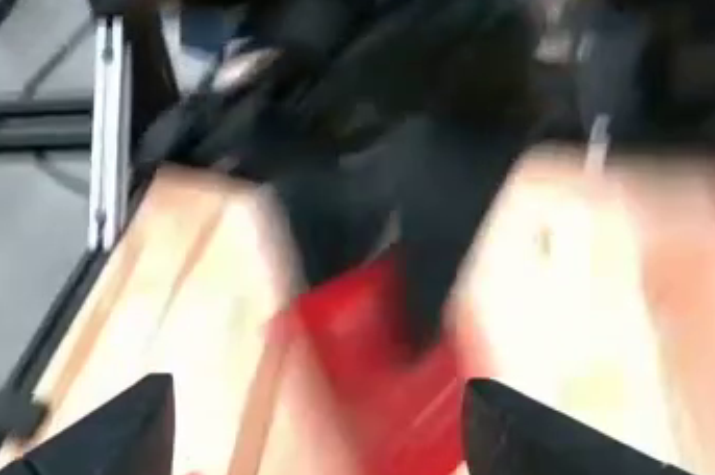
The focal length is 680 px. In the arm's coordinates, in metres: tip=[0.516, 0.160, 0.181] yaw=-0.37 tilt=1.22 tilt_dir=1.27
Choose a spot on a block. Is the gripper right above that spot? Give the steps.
Block: at (392, 394)
Going straight down, the gripper lands: below the picture
Gap right in the picture ≈ 0.014 m
Gap up in the picture ≈ 0.042 m
Picture right, in the arm's axes = (cos(yaw), sin(yaw)) = (cos(-0.37), sin(-0.37)) = (0.932, -0.362)
Picture up, in the arm's axes = (-sin(yaw), cos(yaw)) = (0.362, 0.932)
Move = gap right × picture right + gap up × picture up = 0.014 × (0.932, -0.362) + 0.042 × (0.362, 0.932) = (0.028, 0.034) m
Goal = tip + move = (0.516, 0.160) + (0.028, 0.034) = (0.544, 0.194) m
Length of the move = √(0.028² + 0.034²) = 0.044 m
Lined up (within 0.02 m)? 0.044 ≥ 0.02, so no
